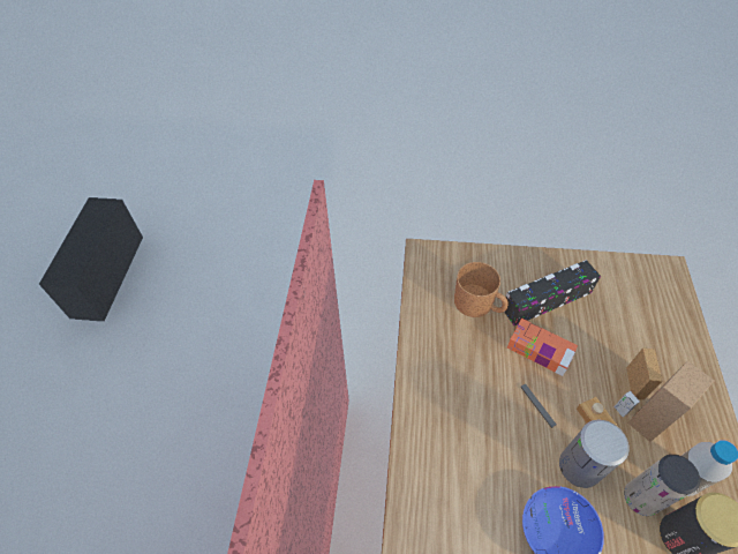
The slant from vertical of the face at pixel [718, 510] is 90°.
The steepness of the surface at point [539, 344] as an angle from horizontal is 1°.
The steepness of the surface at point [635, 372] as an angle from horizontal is 90°.
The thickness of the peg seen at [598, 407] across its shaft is 1.7 cm.
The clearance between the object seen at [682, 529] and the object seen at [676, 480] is 1.0 cm.
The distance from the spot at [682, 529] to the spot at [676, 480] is 8.1 cm.
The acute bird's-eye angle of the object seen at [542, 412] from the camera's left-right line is 62°.
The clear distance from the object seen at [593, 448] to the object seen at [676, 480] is 3.6 cm.
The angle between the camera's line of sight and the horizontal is 54°.
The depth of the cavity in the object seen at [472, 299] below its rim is 6.8 cm.
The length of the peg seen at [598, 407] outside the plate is 0.9 cm.
